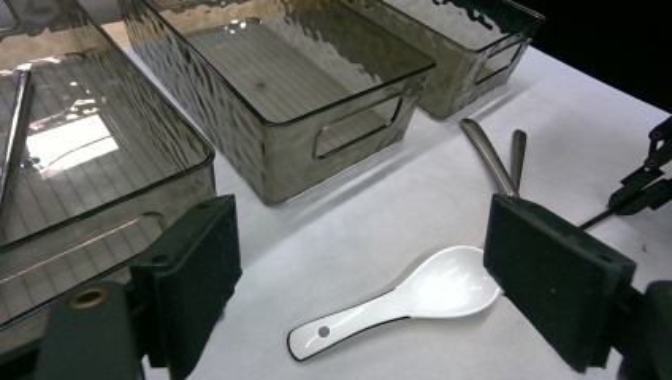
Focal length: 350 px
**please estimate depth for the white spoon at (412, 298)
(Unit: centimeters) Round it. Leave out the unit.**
21

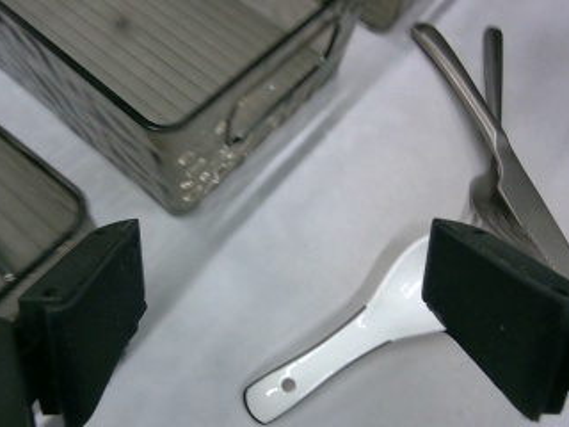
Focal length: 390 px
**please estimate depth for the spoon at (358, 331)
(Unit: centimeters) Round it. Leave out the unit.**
18

